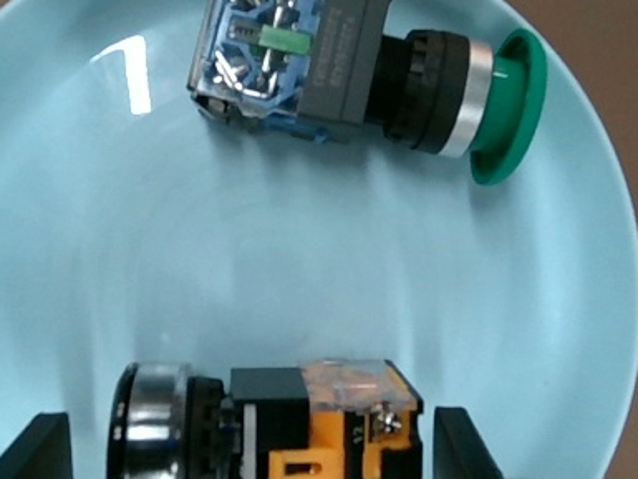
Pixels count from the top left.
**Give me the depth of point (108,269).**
approximately 162 mm

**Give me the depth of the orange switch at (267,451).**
approximately 137 mm

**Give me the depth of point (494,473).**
approximately 127 mm

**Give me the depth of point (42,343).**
approximately 161 mm

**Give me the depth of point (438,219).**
approximately 174 mm

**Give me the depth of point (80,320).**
approximately 162 mm

